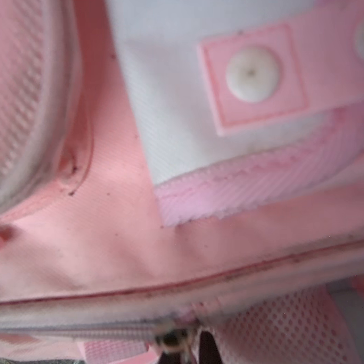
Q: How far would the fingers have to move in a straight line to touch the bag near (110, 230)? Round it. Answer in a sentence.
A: The gap between the jaw tips and the bag near (110, 230) is about 5 centimetres.
